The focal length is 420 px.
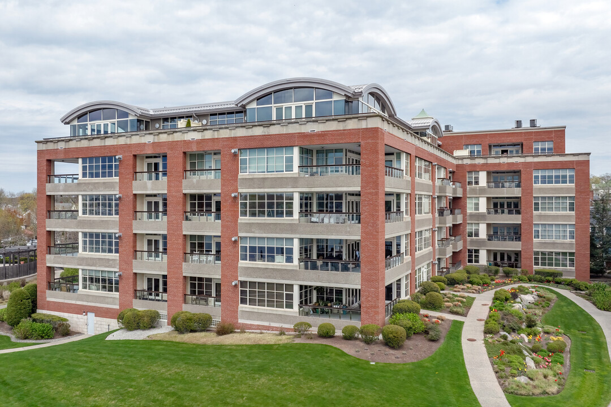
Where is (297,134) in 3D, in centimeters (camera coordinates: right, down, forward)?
(-54, -453, 2778)

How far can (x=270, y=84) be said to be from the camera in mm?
30938

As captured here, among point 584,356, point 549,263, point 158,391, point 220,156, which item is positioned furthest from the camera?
point 549,263

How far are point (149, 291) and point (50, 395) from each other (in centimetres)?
1296

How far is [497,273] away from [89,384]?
42566mm

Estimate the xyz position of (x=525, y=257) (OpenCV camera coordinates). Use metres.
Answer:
(25.10, 6.17, 48.09)

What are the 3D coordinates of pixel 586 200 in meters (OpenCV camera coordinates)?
(30.45, -0.34, 45.66)

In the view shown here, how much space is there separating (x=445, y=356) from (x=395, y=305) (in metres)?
5.57

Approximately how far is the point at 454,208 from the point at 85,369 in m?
41.6

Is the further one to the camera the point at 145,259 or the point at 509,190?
the point at 509,190

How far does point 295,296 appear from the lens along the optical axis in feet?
91.3

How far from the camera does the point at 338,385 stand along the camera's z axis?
19203 millimetres

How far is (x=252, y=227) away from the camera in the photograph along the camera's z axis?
2903 centimetres

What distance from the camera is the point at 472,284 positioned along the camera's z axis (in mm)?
42688

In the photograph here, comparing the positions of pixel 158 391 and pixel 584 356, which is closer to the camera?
pixel 158 391

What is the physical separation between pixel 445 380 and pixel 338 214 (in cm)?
1128

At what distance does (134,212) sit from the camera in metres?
33.3

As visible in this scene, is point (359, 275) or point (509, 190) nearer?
point (359, 275)

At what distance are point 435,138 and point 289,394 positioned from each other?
35.1 metres

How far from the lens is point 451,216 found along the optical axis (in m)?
47.2

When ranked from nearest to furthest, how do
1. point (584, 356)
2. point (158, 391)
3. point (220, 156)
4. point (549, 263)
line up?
point (158, 391) → point (584, 356) → point (220, 156) → point (549, 263)

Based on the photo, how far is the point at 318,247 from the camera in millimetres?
30422

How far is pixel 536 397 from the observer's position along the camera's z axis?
63.2ft
